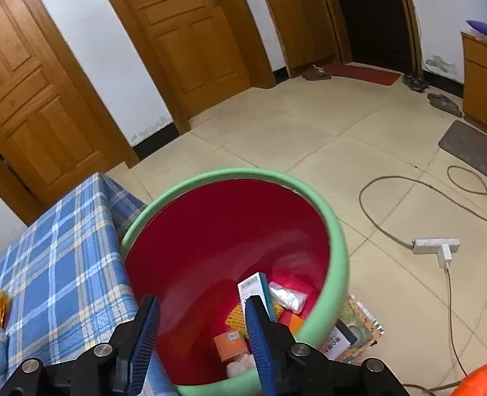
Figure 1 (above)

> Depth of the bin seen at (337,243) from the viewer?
Looks like 0.177 m.
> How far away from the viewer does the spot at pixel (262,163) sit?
Approximately 1.259 m.
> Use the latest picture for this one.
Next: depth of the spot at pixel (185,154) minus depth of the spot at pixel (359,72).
Looks like -0.409 m.
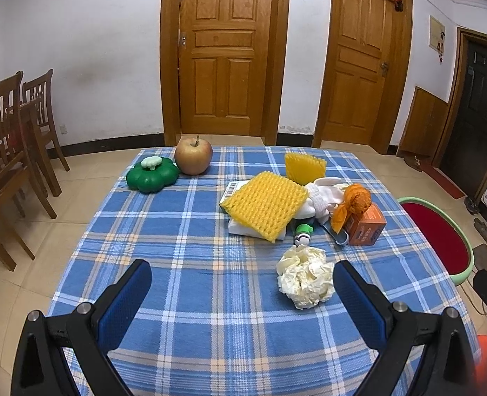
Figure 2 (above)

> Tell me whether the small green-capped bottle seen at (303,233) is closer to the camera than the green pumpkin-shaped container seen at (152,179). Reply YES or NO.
YES
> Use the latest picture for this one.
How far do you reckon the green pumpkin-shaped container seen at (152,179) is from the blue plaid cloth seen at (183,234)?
Roughly 0.122 m.
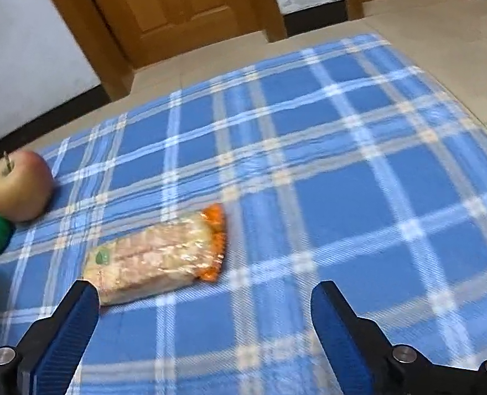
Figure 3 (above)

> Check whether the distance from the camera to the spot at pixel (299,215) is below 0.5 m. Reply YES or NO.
YES
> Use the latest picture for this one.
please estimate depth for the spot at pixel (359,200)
I'd say 0.204 m.
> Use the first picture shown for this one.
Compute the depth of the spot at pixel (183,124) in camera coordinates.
About 1.803 m.
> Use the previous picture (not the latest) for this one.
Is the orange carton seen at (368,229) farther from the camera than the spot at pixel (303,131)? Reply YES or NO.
NO
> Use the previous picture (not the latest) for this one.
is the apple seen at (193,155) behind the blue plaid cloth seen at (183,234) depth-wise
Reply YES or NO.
YES
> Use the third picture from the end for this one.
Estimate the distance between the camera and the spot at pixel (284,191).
0.266 m.
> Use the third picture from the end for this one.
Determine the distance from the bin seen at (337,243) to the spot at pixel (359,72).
It's about 2.425 m.
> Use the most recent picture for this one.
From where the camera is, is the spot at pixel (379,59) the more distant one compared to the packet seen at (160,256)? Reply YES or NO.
YES
